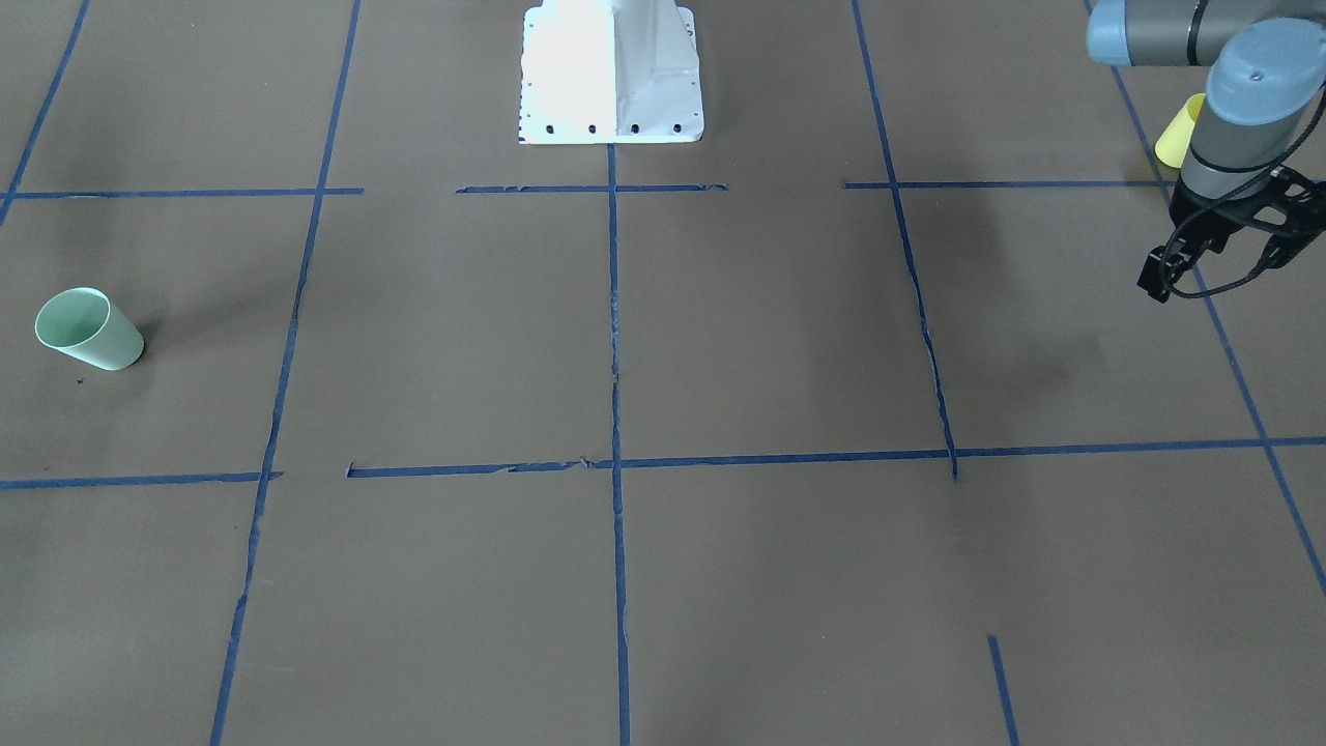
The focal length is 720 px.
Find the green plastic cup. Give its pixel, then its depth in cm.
(81, 322), 83.3 cm
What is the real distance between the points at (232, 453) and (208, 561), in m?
0.121
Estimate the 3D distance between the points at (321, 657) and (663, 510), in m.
0.385
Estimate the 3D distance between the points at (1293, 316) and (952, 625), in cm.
66.4
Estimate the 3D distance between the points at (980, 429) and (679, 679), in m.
0.465
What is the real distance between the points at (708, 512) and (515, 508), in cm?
21.8
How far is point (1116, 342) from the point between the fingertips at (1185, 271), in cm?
11.8
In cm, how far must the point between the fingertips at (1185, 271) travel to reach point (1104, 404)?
17.8
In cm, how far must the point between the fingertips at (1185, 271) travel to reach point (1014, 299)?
18.5
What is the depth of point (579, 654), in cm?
75.2
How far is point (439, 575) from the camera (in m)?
0.778
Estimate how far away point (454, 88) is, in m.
1.062
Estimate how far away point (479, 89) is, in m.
1.060
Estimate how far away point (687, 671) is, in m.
0.748
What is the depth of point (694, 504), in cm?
82.0
